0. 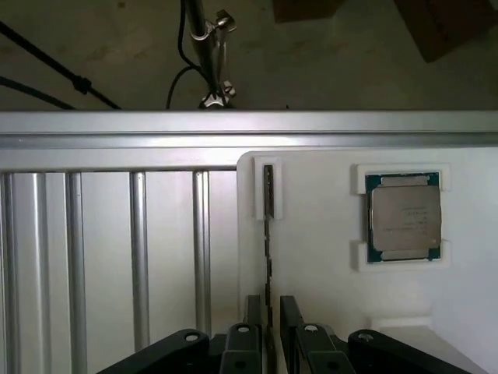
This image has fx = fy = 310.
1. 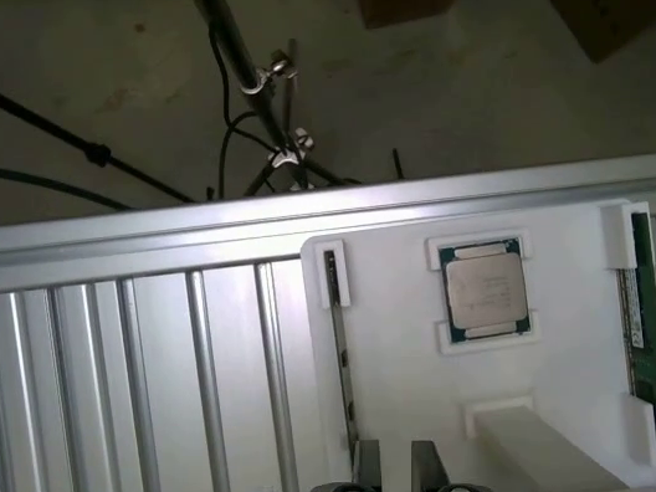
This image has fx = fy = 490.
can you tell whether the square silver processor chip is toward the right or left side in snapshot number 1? Right
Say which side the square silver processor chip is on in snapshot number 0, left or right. Right
